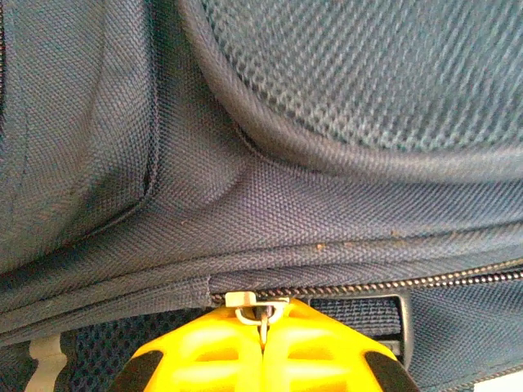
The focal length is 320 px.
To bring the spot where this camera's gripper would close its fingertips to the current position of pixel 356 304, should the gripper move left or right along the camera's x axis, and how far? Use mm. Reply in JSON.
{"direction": "right", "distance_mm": 27}

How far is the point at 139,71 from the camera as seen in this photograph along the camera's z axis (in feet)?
0.267

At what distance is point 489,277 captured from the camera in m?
0.088

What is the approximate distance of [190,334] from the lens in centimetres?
7.1

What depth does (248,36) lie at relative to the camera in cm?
7.0

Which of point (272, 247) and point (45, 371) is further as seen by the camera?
point (45, 371)

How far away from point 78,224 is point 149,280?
0.025 metres

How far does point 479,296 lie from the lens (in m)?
0.096

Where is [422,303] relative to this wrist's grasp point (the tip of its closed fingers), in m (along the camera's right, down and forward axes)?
(0.048, -0.002, 0.003)

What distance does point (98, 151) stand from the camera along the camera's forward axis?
0.081 metres

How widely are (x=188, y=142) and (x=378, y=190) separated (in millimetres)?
49

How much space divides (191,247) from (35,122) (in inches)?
2.21

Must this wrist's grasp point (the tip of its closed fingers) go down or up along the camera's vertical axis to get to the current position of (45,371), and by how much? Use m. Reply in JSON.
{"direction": "down", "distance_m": 0.025}

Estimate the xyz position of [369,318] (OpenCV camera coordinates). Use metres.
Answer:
(0.032, 0.035, 0.093)

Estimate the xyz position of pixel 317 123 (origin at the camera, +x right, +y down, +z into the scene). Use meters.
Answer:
(0.012, -0.016, 0.068)

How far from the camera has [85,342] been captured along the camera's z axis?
108 millimetres

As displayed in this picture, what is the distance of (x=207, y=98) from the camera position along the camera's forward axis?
0.274 feet

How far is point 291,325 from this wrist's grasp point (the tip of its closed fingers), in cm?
2.1

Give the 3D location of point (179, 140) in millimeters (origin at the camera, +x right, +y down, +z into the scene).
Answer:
(-21, -15, 84)

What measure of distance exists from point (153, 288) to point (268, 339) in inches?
1.29

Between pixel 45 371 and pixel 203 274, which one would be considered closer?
pixel 203 274

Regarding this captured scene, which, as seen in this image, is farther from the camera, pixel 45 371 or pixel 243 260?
pixel 45 371

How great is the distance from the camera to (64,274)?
0.085 meters

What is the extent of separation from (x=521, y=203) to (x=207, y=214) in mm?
74

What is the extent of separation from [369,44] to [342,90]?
0.44 inches
